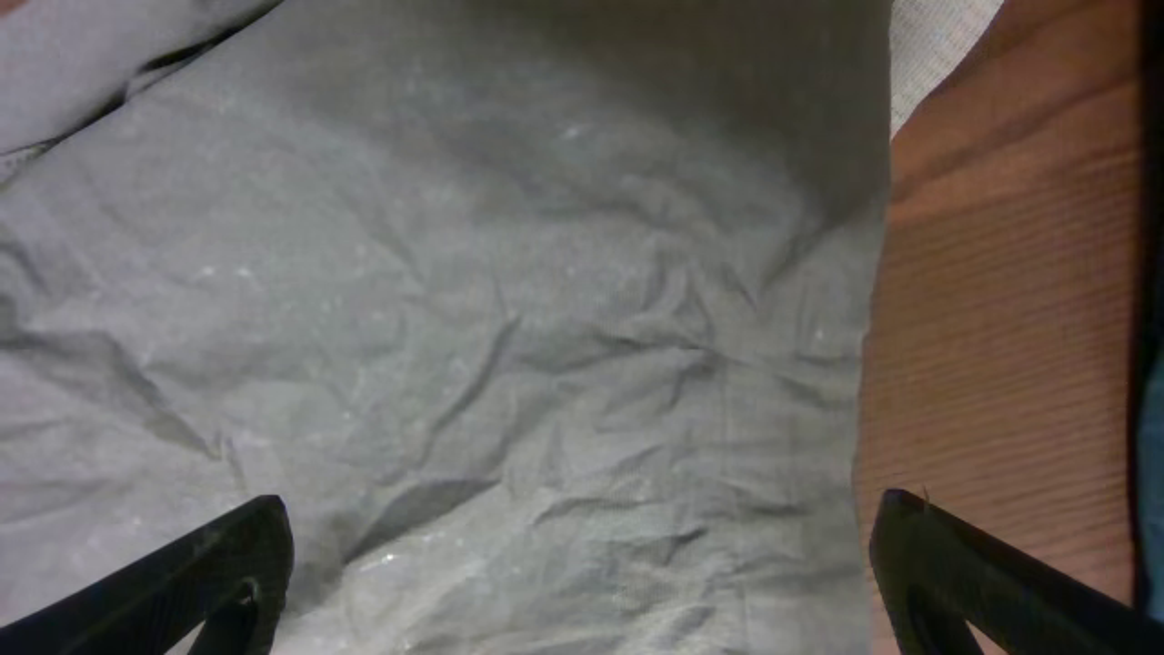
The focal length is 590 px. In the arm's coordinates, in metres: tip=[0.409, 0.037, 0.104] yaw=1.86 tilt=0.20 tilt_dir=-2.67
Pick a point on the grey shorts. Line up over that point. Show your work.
Grey shorts: at (510, 328)
Spot straight below the gripper: (590, 347)
Offset right in the picture ~ -0.029 m
Offset up in the picture ~ 0.007 m
Picture right, in the arm's axes = (cos(yaw), sin(yaw)) = (cos(1.86), sin(1.86)) = (-0.285, 0.958)
Picture up, in the arm's axes = (-sin(yaw), cos(yaw)) = (-0.958, -0.285)
Move = offset right * picture right + offset up * picture up = -0.029 * (-0.285, 0.958) + 0.007 * (-0.958, -0.285) = (0.002, -0.030) m
New position = tip + move = (0.409, 0.037) + (0.002, -0.030) = (0.411, 0.007) m
Distance to move = sqrt(0.002**2 + (-0.030)**2) = 0.030 m
Lined up to begin with (within 0.02 m)? 0.030 >= 0.02, so no
